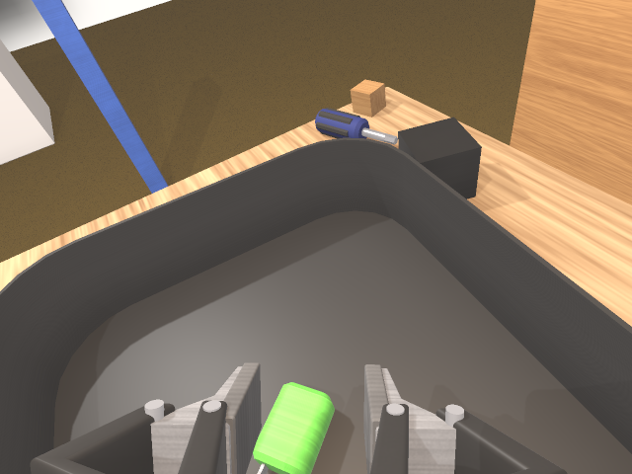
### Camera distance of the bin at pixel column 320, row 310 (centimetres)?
Roughly 24.6 centimetres from the viewpoint.

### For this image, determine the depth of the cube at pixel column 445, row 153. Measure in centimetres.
Roughly 26.6 centimetres.

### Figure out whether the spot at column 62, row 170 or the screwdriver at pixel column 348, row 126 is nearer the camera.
The screwdriver at pixel column 348, row 126 is closest.

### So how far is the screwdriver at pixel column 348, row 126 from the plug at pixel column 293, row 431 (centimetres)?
Estimated: 26.4 centimetres.

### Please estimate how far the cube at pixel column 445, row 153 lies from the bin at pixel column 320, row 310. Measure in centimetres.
13.5 centimetres or so.

